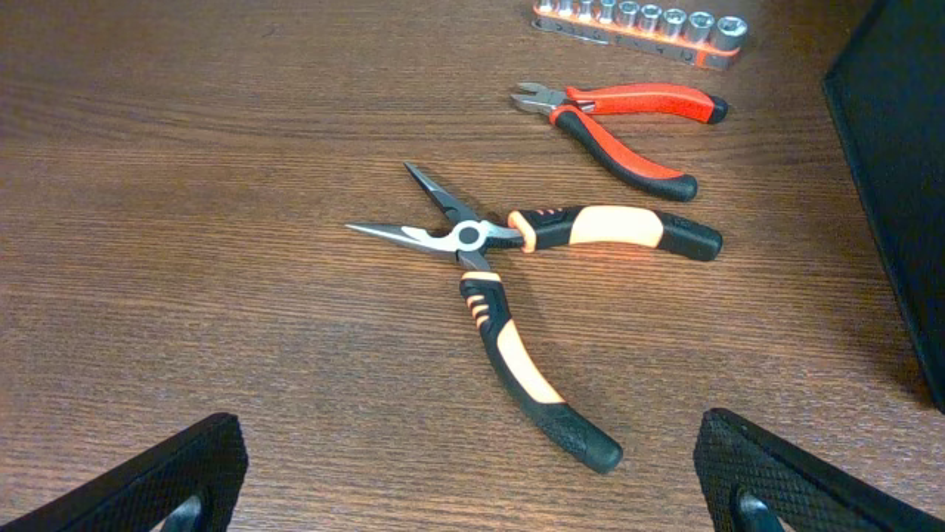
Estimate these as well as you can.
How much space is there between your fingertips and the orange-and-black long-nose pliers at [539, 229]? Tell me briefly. Something like 12.8 cm.
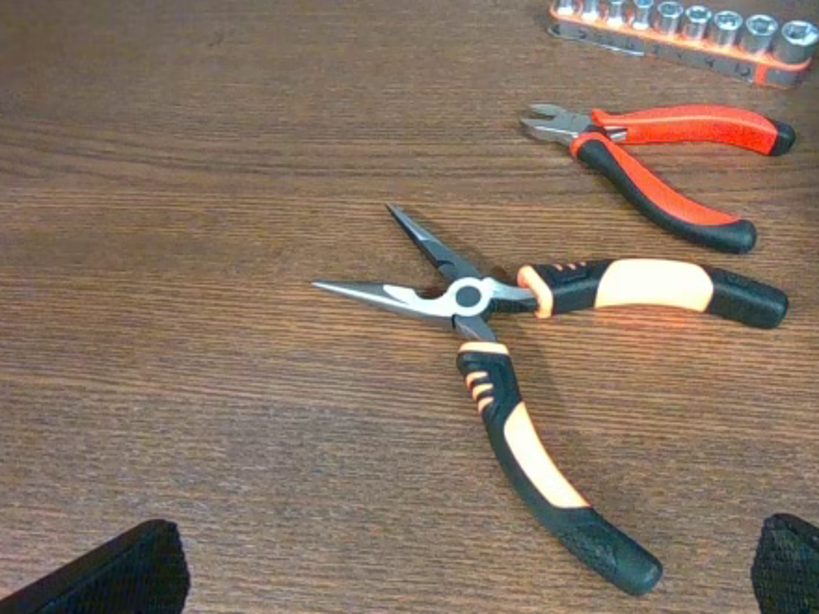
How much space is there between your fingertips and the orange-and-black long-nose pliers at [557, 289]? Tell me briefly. Something like 12.8 cm.
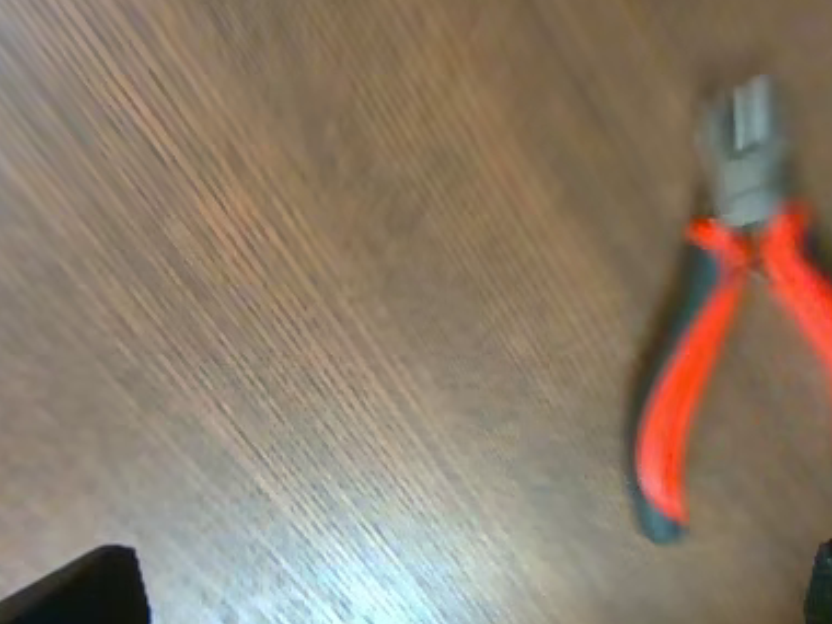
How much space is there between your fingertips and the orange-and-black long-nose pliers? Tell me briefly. Something like 11.0 cm.
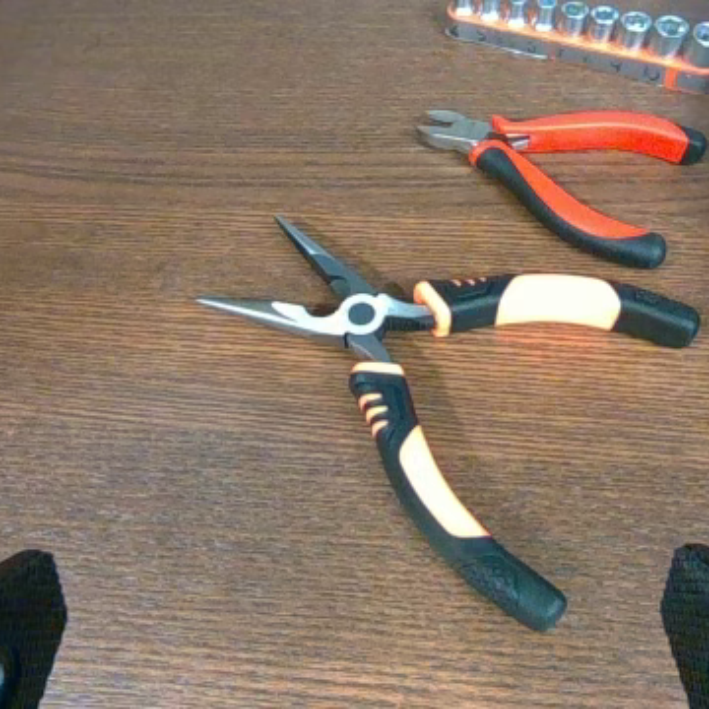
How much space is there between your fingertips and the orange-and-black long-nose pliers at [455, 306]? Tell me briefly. Something like 12.8 cm.
